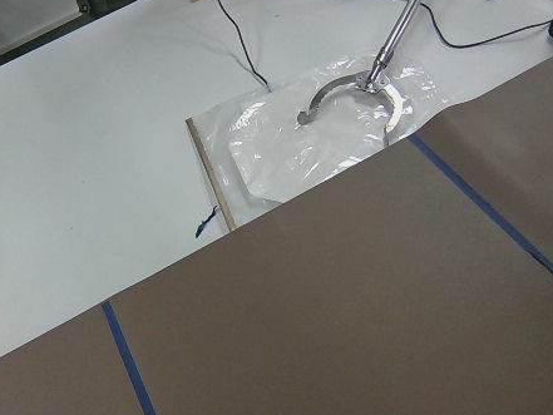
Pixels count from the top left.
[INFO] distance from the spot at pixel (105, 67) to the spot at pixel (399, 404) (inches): 31.8
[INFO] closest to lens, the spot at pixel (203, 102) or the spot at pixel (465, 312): spot at pixel (465, 312)
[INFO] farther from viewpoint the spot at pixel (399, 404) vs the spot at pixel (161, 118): spot at pixel (161, 118)
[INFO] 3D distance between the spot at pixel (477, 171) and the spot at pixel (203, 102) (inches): 18.7
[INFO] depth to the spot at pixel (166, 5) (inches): 44.9
